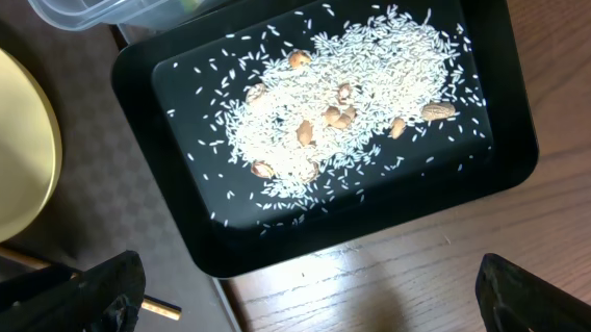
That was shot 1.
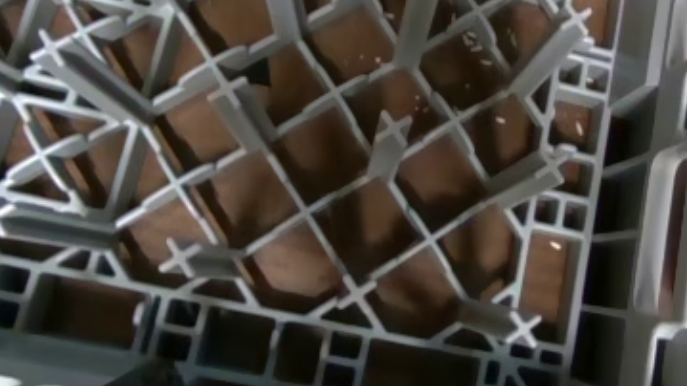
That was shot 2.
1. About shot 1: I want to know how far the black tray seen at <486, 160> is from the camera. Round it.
~28 cm
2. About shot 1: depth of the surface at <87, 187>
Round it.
~30 cm
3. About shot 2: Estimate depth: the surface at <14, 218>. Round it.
~27 cm
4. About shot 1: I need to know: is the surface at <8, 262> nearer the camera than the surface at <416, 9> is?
no
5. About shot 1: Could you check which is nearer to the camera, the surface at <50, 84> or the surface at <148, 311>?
the surface at <50, 84>
